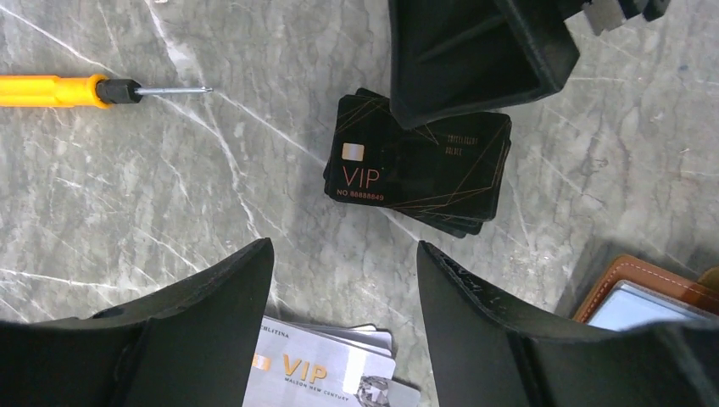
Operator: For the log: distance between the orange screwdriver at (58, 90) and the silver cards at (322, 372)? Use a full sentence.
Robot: The orange screwdriver at (58, 90) and the silver cards at (322, 372) are 21.8 cm apart.
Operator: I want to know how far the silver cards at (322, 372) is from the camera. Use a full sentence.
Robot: Seen from the camera, the silver cards at (322, 372) lies at a depth of 20.9 cm.
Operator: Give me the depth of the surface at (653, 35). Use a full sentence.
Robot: In this image, the depth of the surface at (653, 35) is roughly 17.6 cm.
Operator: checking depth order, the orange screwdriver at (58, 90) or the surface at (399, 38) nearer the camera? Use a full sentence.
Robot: Depth-wise, of the orange screwdriver at (58, 90) and the surface at (399, 38), the nearer is the surface at (399, 38).
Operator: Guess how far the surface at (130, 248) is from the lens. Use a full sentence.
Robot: In this image, the depth of the surface at (130, 248) is roughly 22.6 cm.
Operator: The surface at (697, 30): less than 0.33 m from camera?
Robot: yes
